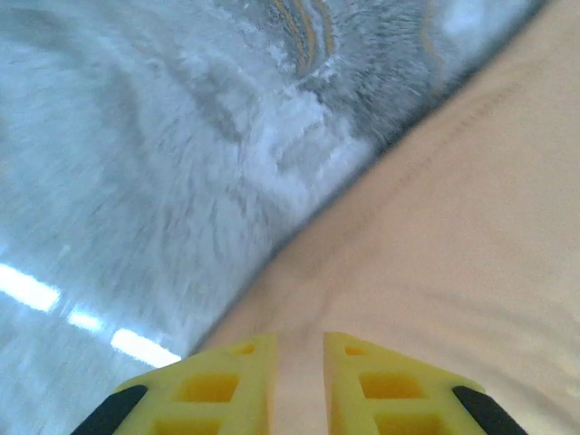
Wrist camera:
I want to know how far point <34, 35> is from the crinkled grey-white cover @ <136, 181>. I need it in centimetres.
3.7
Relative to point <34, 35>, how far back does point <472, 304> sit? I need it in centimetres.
6.5
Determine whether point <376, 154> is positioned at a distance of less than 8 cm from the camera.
no
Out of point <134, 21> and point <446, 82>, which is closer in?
point <134, 21>
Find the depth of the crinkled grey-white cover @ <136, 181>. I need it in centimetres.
9.0
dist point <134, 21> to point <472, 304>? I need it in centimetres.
14.6
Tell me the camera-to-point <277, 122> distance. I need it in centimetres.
9.7
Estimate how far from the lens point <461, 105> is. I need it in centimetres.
11.4
